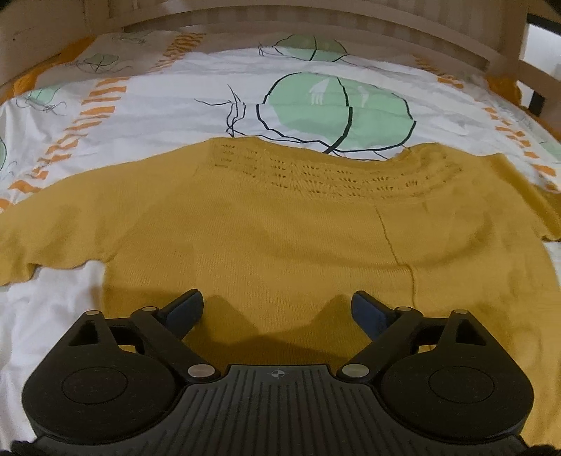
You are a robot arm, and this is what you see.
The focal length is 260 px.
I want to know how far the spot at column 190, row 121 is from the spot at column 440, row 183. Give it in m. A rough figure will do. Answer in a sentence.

It's about 0.32 m.

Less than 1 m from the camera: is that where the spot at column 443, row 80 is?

Yes

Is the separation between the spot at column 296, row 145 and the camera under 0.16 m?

No

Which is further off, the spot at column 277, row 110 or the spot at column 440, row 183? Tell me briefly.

The spot at column 277, row 110, I'd say.

